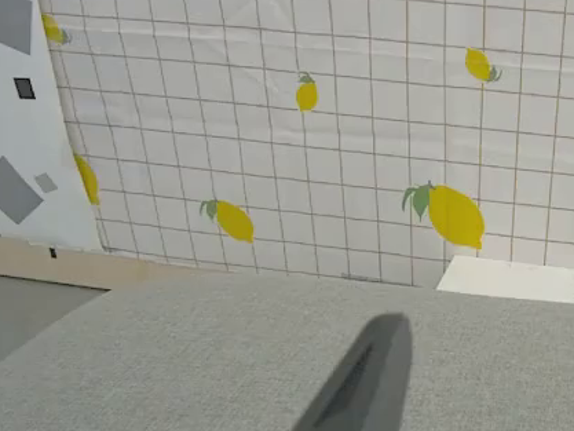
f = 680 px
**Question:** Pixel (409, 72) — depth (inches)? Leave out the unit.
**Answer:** 34.3

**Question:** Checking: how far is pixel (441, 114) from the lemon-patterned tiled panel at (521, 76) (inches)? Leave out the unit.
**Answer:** 4.6

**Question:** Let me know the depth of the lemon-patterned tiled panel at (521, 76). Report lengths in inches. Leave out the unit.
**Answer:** 31.9

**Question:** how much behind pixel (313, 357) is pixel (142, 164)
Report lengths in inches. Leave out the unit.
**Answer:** 28.4

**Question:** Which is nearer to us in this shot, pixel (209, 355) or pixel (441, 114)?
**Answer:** pixel (209, 355)

